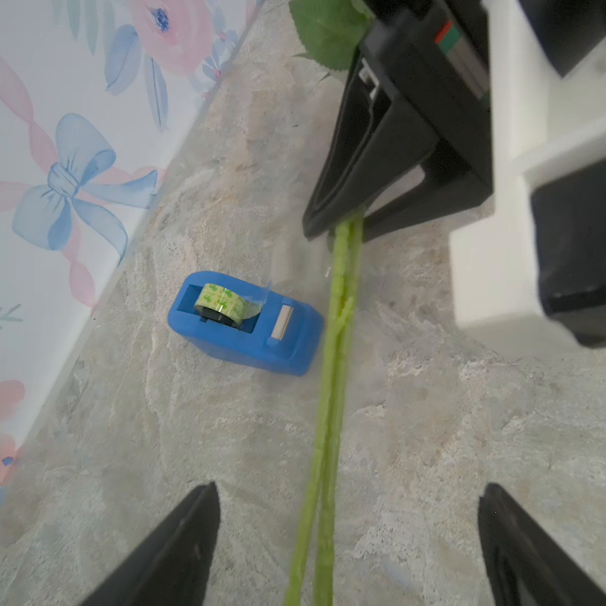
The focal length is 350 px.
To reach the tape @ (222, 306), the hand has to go left.
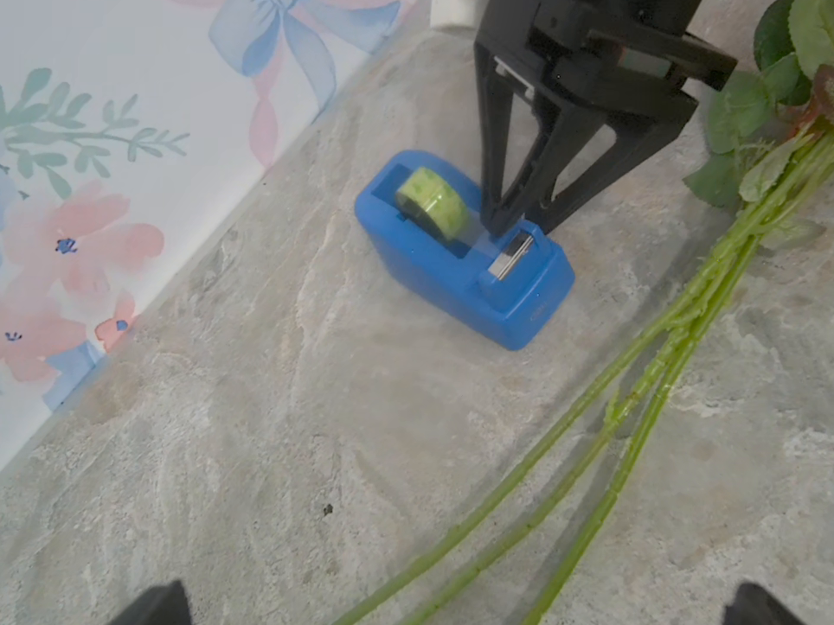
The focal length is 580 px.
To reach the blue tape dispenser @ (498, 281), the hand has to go right.
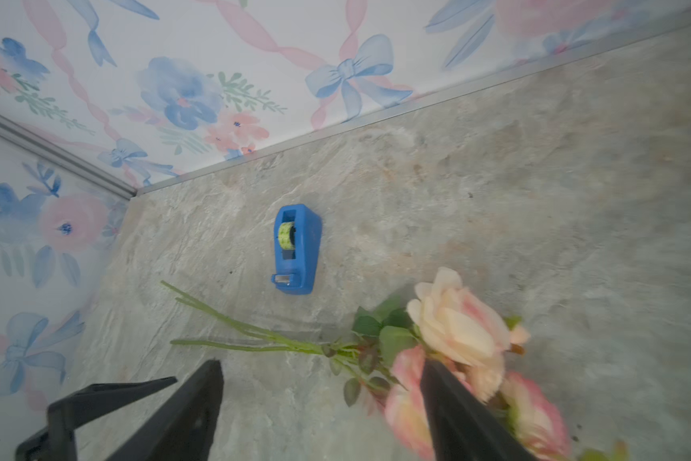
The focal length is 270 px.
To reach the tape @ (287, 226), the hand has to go left.
